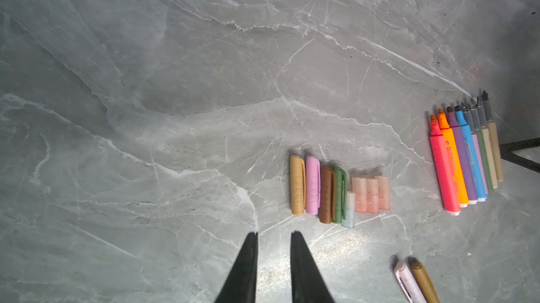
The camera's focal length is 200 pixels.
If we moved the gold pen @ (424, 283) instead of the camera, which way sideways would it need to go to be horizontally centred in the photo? left
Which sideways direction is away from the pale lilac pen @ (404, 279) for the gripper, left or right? left
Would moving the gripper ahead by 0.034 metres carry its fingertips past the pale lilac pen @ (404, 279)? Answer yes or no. no
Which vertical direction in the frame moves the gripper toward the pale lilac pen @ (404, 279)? down
